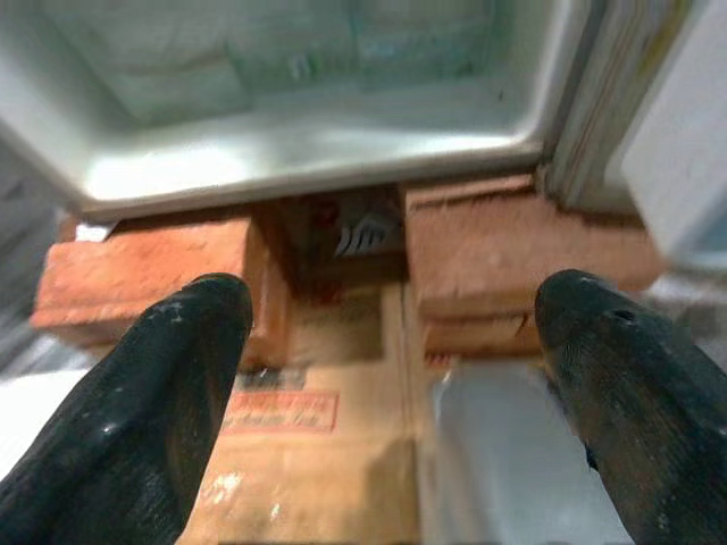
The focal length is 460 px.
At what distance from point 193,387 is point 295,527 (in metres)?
0.486

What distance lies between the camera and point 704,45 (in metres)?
0.211

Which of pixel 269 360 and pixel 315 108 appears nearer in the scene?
pixel 315 108

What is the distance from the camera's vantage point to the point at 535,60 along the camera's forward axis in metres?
0.337

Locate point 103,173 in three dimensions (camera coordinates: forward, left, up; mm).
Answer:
(411, 233, 89)

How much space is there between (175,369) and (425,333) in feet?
1.346

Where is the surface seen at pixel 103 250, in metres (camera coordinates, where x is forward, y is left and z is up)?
(0.438, 0.248, 0.021)

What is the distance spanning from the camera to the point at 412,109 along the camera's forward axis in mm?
411

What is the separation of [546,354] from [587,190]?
29.6 centimetres

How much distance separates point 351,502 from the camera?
48.9cm

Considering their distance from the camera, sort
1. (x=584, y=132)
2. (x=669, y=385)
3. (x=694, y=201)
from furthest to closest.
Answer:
(x=584, y=132) > (x=694, y=201) > (x=669, y=385)

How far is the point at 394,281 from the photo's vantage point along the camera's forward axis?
1.956 ft

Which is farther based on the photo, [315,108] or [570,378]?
[315,108]

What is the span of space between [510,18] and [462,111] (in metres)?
0.079

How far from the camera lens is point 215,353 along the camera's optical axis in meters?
0.079

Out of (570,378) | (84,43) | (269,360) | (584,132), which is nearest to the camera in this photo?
(570,378)

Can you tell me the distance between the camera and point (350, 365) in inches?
21.84

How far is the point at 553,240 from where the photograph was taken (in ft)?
1.275

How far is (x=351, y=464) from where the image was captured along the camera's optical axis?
1.658 ft

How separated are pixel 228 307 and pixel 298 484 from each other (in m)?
0.474

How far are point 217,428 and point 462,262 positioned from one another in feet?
1.080

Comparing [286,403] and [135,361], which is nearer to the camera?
[135,361]

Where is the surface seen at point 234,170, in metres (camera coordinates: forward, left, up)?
(0.405, 0.115, 0.089)
